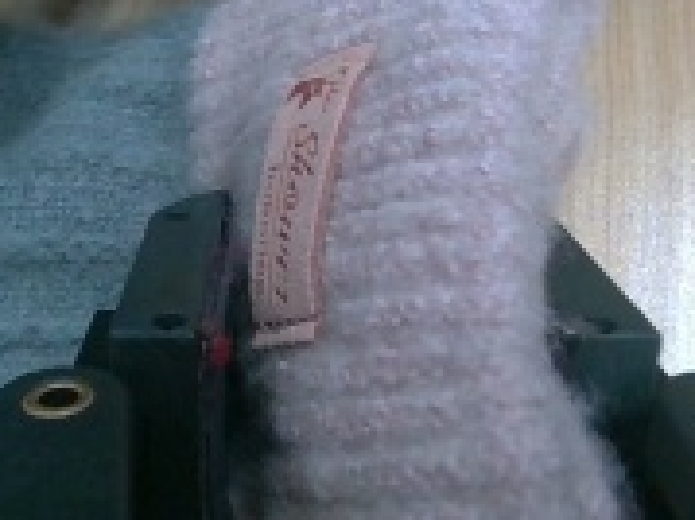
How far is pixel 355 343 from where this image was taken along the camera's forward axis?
0.256 ft

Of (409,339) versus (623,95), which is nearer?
(409,339)

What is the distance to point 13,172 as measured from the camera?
123mm

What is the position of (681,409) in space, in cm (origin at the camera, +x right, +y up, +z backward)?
(2.7, -1.2, -7.2)

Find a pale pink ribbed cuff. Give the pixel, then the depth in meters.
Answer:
[417,358], 0.074 meters

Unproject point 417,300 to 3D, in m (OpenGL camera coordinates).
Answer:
(0.006, -0.004, -0.076)

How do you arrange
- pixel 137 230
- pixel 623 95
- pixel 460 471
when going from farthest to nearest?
1. pixel 623 95
2. pixel 137 230
3. pixel 460 471

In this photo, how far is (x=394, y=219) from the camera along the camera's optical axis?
7.9 centimetres

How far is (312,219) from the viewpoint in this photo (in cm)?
8.3

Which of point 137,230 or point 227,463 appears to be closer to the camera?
point 227,463

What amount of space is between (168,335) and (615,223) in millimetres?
78

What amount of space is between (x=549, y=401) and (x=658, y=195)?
0.219ft

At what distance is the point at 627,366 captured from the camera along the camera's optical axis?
75 millimetres

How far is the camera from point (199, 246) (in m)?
0.09

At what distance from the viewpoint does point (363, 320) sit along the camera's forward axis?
0.257ft

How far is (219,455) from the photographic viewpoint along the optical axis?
79 millimetres

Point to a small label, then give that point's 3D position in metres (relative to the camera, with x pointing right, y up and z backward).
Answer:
(312, 192), at (-0.004, 0.007, -0.084)
